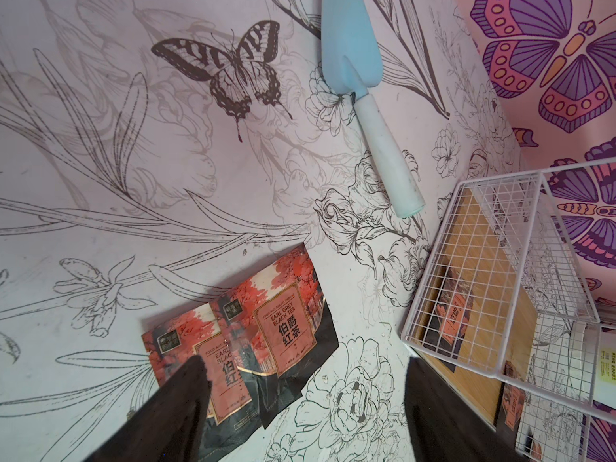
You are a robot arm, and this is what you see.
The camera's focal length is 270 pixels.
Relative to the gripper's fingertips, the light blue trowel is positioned 0.037 m right, 0.104 m up and 0.202 m forward.
